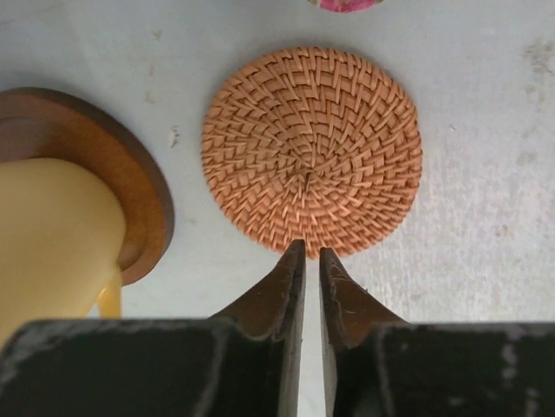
### Look at the woven coaster at (312, 139): is the dark wooden coaster at (21, 123) to its left or its right in the photo?
left

### gripper goes 9.2 centimeters forward, fingertips past the dark wooden coaster at (21, 123)? Return a boolean.
True

